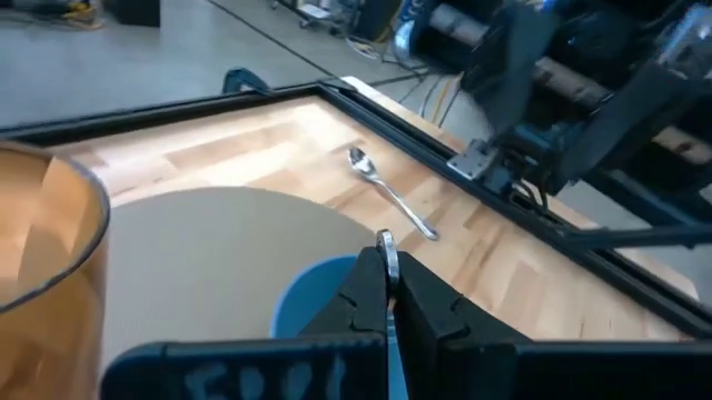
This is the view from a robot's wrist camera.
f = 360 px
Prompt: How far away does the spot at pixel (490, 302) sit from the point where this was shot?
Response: 0.405m

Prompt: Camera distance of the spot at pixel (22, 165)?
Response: 0.146m

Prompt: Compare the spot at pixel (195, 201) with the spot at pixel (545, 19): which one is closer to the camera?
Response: The spot at pixel (545, 19)

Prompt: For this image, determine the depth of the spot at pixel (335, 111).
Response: 0.654m

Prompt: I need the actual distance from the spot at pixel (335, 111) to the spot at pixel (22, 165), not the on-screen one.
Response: 0.538m

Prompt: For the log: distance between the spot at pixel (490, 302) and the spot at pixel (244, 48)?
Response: 3.368m

